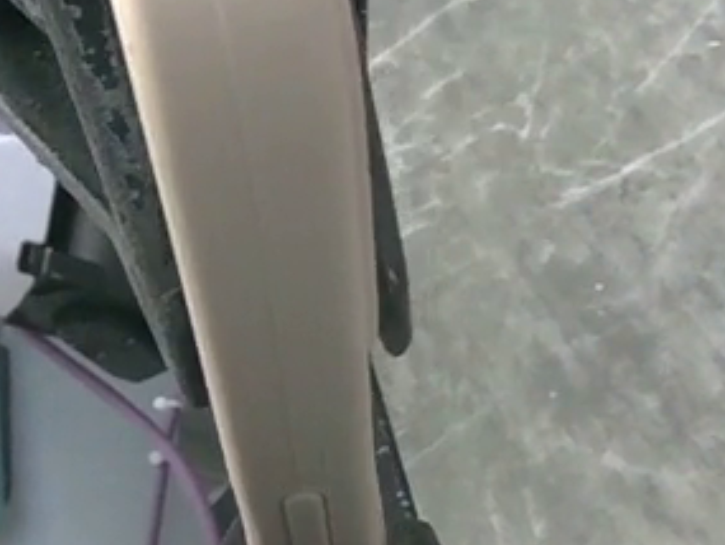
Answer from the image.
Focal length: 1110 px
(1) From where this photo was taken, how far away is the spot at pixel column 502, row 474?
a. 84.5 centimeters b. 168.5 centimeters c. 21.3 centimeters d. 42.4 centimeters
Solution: d.
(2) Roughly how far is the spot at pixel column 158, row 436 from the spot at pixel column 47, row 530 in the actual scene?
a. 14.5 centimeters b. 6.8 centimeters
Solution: a.
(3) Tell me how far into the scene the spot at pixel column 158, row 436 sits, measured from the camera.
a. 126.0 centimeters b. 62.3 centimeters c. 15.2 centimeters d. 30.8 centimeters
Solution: b.
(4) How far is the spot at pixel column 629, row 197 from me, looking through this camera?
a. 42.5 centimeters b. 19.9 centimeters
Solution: a.
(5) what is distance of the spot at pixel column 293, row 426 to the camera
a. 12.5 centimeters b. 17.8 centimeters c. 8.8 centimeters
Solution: c.
